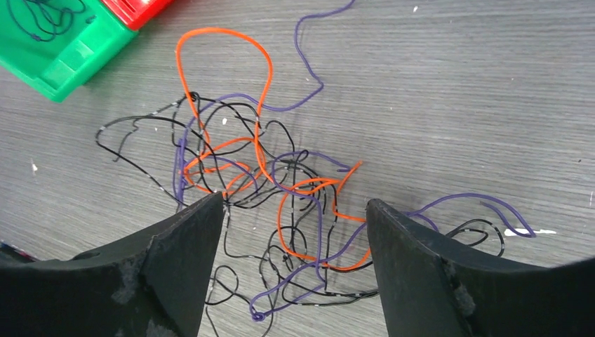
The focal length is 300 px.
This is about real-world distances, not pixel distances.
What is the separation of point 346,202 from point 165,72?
8.66 inches

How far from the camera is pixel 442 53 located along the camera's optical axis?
8.13 inches

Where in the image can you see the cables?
[291,158]

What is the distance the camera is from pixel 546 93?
0.18 metres

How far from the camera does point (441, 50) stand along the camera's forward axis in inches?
8.14

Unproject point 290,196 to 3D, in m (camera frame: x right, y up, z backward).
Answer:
(-0.007, -0.021, -0.240)

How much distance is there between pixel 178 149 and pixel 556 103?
289 millimetres

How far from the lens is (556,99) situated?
0.593ft

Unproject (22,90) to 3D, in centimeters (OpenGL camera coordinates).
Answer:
(-35.9, 10.2, -38.9)

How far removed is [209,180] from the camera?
27.0cm

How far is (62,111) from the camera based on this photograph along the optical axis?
35.5 centimetres

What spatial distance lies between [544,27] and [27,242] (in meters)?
0.54

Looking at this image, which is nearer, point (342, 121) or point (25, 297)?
point (25, 297)

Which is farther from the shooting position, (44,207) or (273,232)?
(44,207)

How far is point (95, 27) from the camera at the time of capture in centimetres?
27.8

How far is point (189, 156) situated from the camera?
28.0 centimetres

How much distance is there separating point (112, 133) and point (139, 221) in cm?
10.1

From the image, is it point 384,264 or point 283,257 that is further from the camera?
point 283,257
